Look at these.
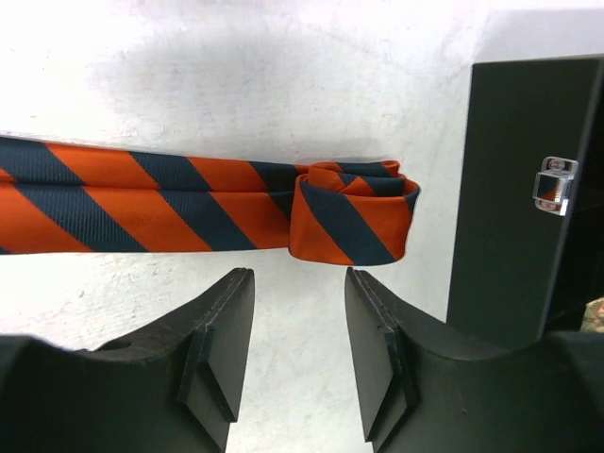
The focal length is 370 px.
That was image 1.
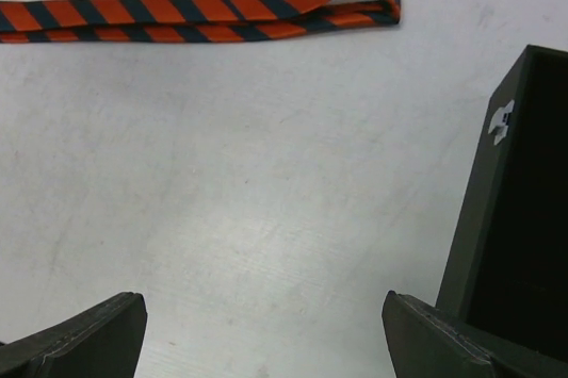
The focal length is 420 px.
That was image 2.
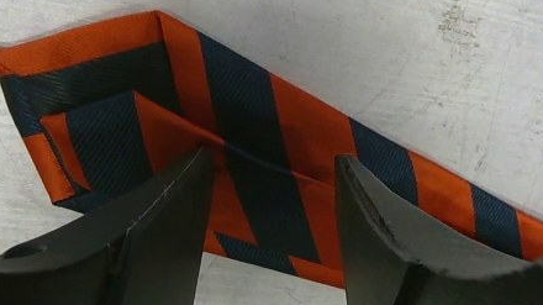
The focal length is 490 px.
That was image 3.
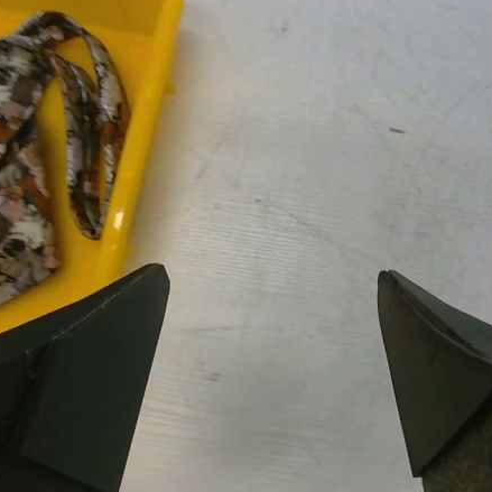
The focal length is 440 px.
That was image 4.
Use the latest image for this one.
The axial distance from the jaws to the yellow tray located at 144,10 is 9.5 inches.
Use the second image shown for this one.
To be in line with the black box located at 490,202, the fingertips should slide 6.4 inches right.
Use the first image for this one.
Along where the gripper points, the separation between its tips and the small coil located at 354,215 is 1.5 inches.
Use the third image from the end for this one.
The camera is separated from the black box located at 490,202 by 11.5 inches.
